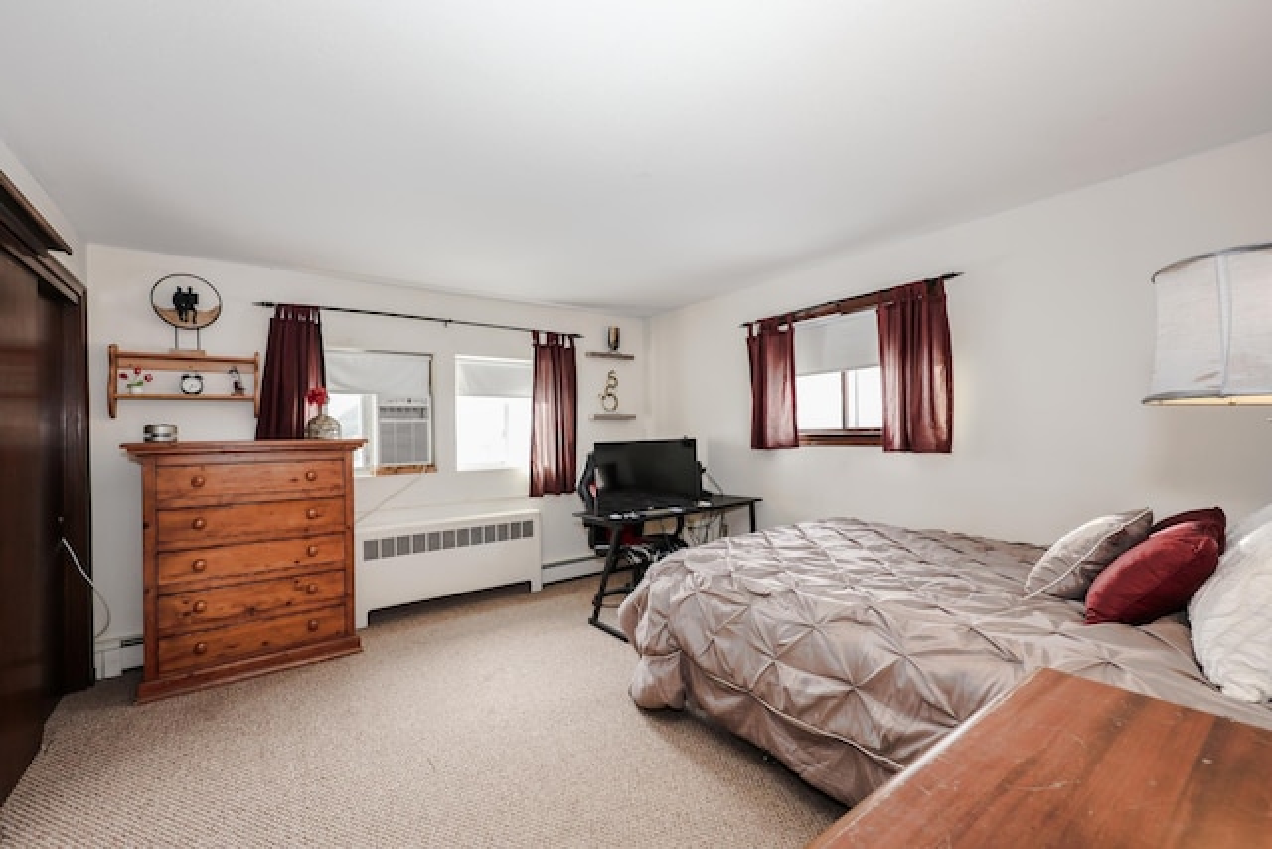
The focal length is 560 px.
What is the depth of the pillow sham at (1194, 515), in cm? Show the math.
Edges: (1152, 525), (1226, 542)
Physical span ≈ 24.5 cm
Apparent span = √((1226 − 1152)² + (542 − 525)²) = 76 px
Depth = focal length × physical span ÷ apparent span = 560 × 24.5 ÷ 76 = 180.5 cm
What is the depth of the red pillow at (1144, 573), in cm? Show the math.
Edges: (1089, 623), (1219, 529)
Physical span ≈ 45.5 cm
Apparent span = √((1219 − 1089)² + (623 − 529)²) = 160 px
Depth = focal length × physical span ÷ apparent span = 560 × 45.5 ÷ 160 = 159.2 cm
